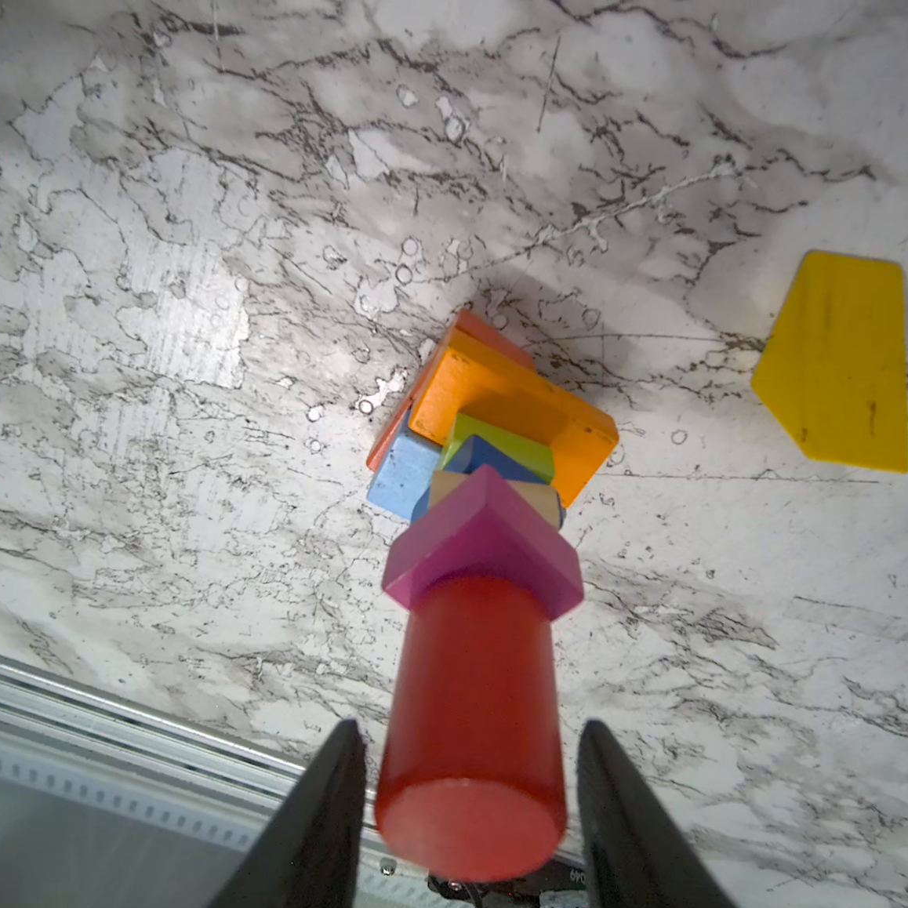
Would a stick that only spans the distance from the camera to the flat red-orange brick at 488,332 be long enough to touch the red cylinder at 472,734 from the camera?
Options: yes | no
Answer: yes
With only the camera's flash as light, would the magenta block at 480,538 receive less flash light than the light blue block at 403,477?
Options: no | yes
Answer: no
